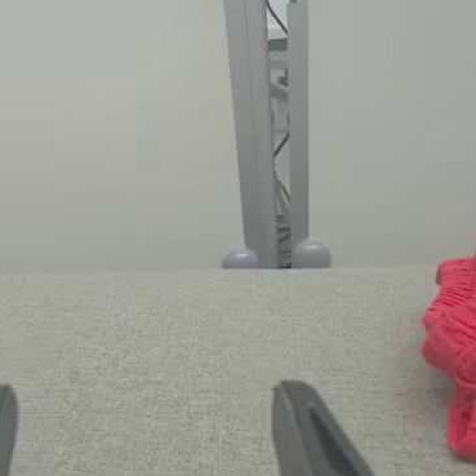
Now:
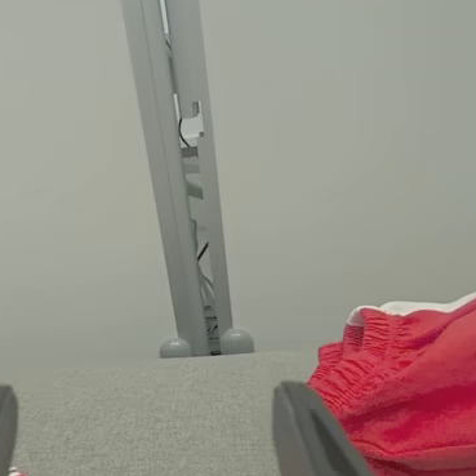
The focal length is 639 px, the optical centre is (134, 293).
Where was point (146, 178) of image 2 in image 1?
[219, 60]
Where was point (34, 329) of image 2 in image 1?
[84, 231]
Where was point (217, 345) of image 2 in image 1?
[289, 258]
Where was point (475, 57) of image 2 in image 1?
out of view
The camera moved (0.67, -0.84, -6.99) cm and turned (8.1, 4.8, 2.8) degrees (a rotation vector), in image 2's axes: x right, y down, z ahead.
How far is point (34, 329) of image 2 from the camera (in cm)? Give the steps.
Match in image 1: (84, 231)
Lens distortion: small
With the camera's turn undone = (84, 231) rotated by (-8.1, -4.8, -2.8) degrees = (29, 325)
Disparity in x = 29 - 34 = -5 px, too small to triangulate
Depth by eye ≈ 76.5 cm
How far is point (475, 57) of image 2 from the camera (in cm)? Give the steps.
Match in image 1: out of view, so can't triangulate
Depth by eye ≈ 57.6 cm
